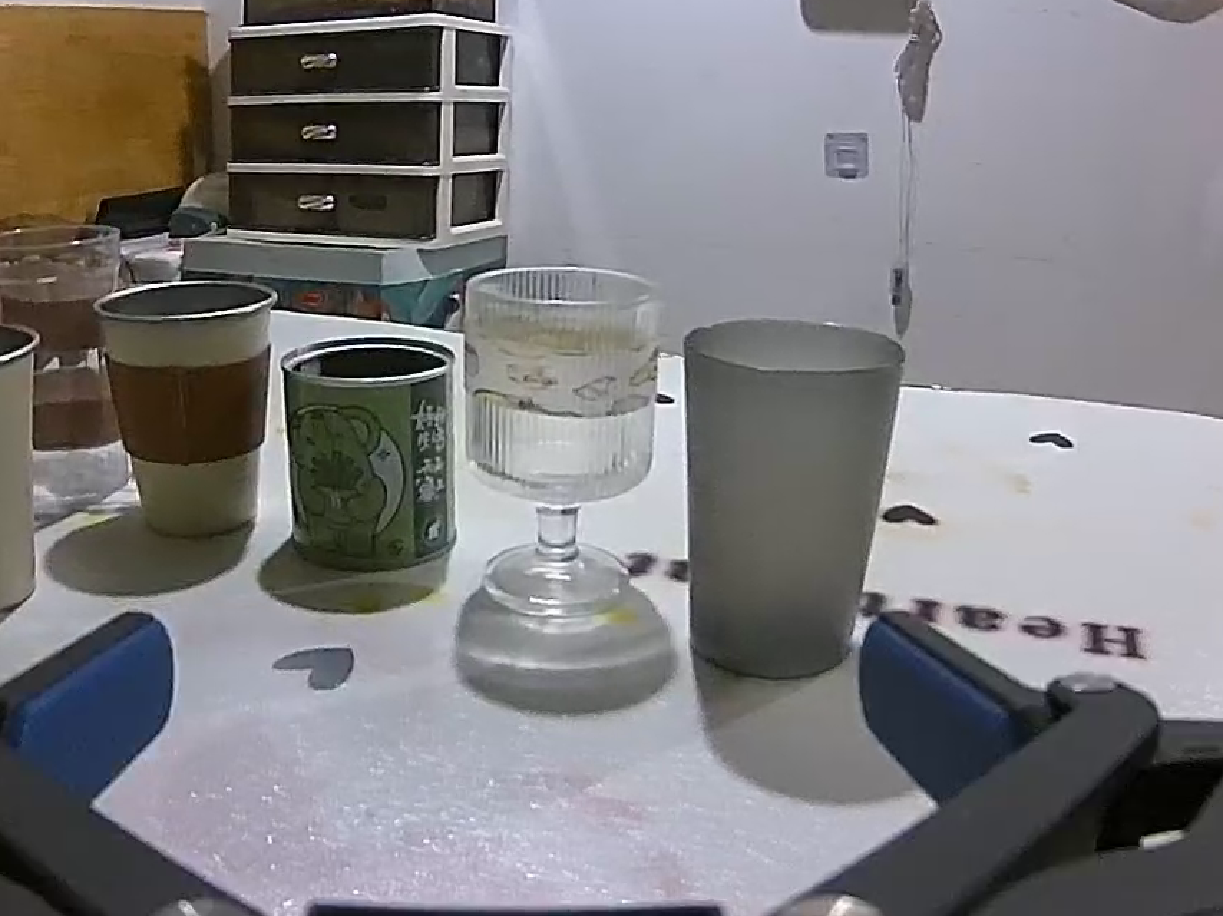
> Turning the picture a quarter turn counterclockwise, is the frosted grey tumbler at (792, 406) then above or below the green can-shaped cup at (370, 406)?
above
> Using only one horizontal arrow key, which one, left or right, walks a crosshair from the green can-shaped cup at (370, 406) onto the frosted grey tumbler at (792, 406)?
right
